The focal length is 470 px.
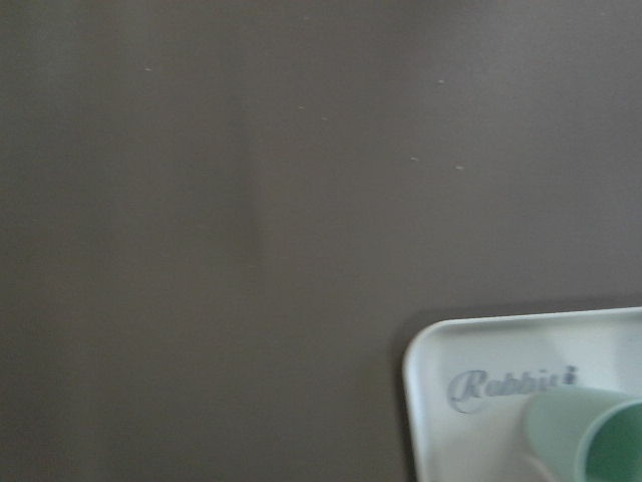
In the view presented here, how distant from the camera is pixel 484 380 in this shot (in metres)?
0.30

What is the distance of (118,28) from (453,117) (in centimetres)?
23.5

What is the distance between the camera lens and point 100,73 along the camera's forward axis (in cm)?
31.2

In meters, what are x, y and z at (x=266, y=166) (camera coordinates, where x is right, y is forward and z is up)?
(-0.037, 0.312, 0.052)

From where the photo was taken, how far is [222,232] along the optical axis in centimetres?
30.7

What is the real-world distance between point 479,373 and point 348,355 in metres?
0.09

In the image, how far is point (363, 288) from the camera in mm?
307

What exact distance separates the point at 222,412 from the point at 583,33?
1.171ft

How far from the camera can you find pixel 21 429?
0.964 ft

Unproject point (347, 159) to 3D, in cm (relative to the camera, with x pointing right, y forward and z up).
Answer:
(1.8, 31.4, 5.7)

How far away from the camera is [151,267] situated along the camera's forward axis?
0.997 feet

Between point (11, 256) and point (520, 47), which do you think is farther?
point (520, 47)

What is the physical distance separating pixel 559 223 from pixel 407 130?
120mm

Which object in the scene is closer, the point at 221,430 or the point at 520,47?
the point at 221,430

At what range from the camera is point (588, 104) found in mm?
323

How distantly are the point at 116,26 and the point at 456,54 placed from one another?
232 mm

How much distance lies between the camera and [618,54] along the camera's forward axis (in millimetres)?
326

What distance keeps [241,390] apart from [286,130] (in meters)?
0.17

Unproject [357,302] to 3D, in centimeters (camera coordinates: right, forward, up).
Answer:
(2.4, 30.6, -3.9)

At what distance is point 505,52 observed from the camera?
32.3 centimetres

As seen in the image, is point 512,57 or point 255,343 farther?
point 512,57
